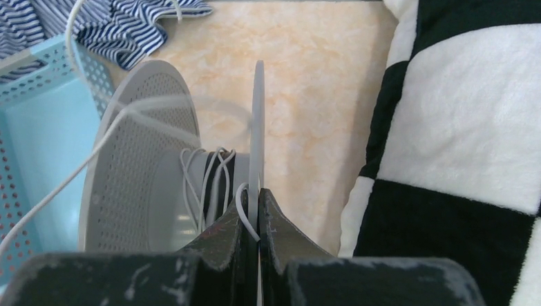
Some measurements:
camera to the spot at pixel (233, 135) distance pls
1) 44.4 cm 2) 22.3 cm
1)
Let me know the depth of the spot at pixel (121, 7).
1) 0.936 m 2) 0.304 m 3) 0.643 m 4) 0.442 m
4)
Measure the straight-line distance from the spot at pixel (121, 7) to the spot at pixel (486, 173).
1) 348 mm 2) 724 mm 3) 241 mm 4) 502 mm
4)
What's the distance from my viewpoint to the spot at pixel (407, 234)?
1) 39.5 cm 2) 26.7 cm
2)
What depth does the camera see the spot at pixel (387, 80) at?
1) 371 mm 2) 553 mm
1)
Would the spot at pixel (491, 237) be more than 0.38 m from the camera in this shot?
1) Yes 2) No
2)
